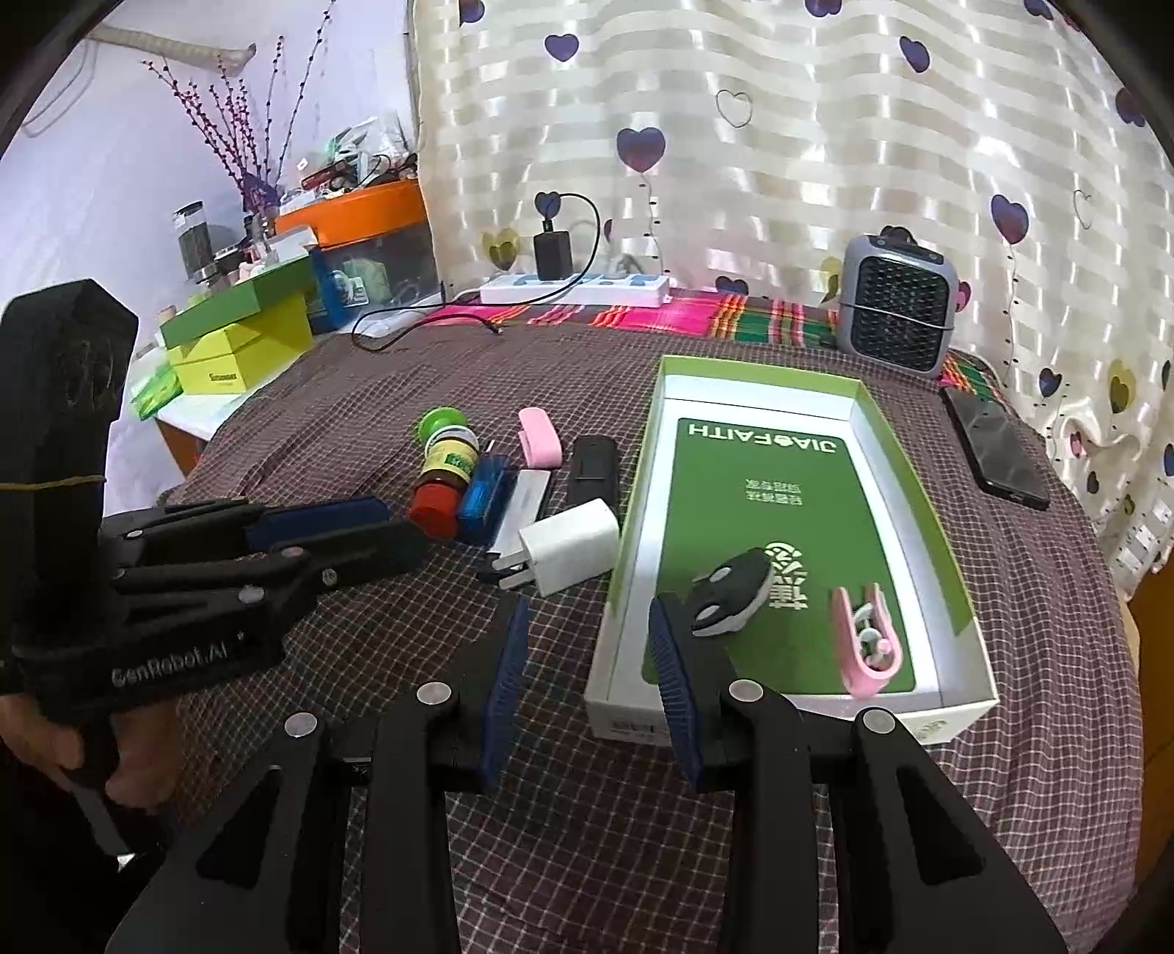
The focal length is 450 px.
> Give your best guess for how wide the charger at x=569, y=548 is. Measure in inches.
I'd put it at 1.2 inches.
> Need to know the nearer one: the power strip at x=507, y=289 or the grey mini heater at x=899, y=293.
Closer: the grey mini heater
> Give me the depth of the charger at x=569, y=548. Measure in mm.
I'd estimate 185 millimetres.
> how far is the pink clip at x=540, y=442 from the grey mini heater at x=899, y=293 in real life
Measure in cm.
About 34.9 centimetres.
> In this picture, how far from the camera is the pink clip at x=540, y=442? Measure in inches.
That's 10.2 inches.
